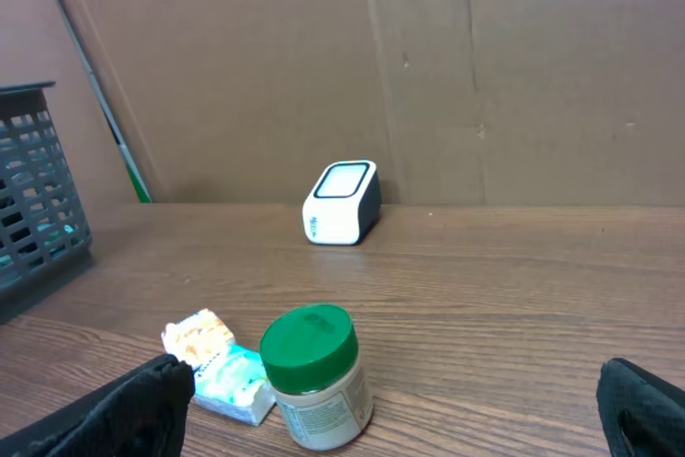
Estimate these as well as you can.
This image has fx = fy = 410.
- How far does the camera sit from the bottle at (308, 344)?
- 10.8 inches
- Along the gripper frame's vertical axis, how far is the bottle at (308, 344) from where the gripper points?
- Down: 4.5 inches
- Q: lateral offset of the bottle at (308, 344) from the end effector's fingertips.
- Left: 2.5 inches
